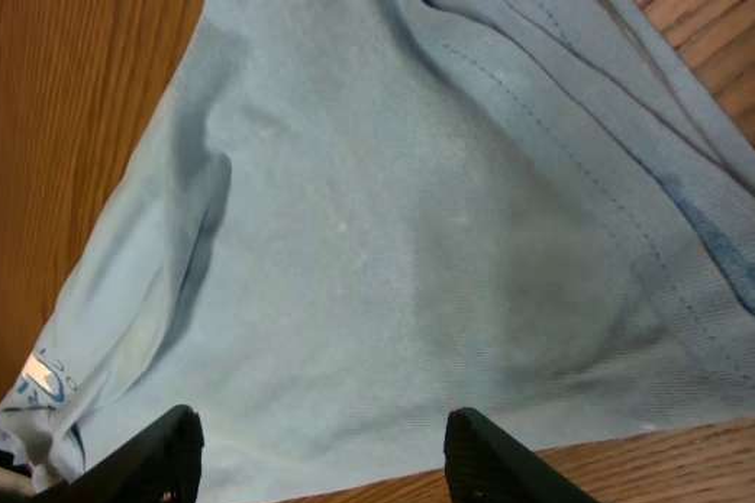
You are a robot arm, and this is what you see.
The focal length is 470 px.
[request] alignment move for the cloth at column 447, row 215? (Unit: cm)
[reply] 3.8 cm right, 2.3 cm up
[request] Tell me how much farther the gripper must advance to line up with the cloth at column 447, row 215. (Unit: cm)
[reply] 6.6 cm
